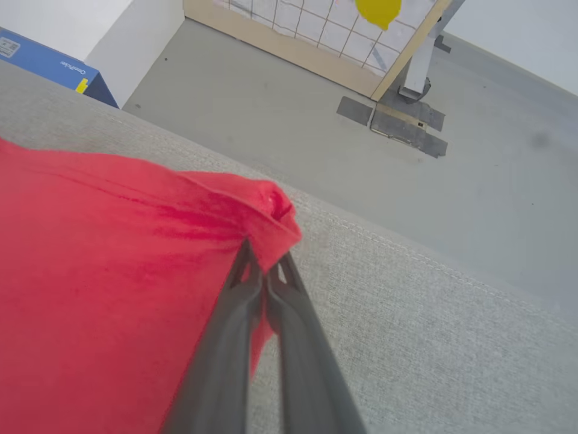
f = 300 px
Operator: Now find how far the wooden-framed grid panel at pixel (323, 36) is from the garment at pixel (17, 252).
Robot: 0.614 m.
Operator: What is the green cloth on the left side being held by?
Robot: The cloth is red, not green, and it is held between the gripper's dark fingers.
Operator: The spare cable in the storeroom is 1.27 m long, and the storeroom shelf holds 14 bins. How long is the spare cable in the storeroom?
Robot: 1.27 m
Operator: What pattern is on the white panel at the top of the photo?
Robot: It has a grid of thin dark lines.
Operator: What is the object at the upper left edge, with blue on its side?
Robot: A blue and white box
